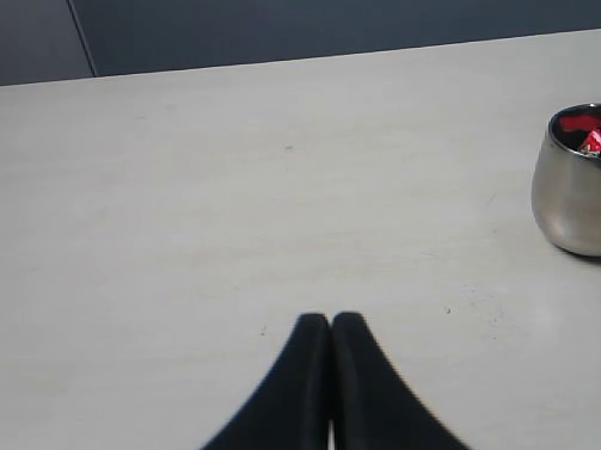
The point at (437, 356) is how far from the cup at (600, 198)?
Answer:
13.6 centimetres
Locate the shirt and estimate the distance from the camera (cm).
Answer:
This photo doesn't show any shirt.
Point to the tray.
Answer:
I can't see the tray here.
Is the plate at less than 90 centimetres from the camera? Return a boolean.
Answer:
There isn't a plate in this view.
